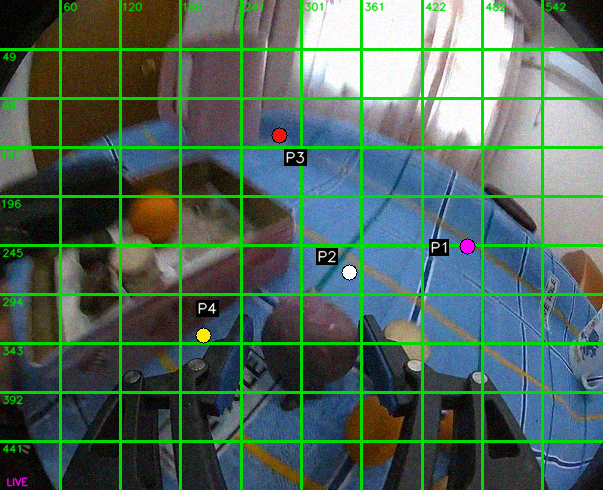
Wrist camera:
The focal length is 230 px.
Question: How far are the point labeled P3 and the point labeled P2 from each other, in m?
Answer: Roughly 0.332 m.

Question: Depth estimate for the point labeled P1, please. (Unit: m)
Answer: Roughly 0.252 m.

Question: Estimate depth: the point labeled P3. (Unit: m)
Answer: Roughly 0.393 m.

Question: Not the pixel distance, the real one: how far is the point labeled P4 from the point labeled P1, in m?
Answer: Roughly 0.313 m.

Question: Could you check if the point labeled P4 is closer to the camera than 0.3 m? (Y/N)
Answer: Y.

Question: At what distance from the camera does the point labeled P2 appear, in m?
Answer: Roughly 0.187 m.

